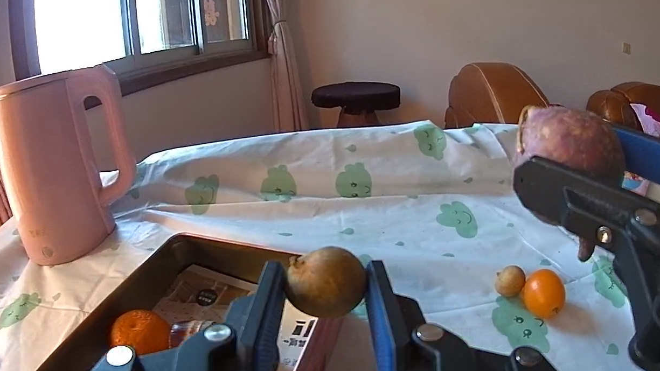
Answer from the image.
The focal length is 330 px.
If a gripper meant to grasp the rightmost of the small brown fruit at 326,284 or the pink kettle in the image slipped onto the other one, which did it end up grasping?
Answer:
the pink kettle
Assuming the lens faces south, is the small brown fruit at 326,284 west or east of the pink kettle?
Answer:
west
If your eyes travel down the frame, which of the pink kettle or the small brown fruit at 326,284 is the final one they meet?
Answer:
the small brown fruit
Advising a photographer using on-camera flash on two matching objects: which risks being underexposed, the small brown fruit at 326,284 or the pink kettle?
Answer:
the pink kettle
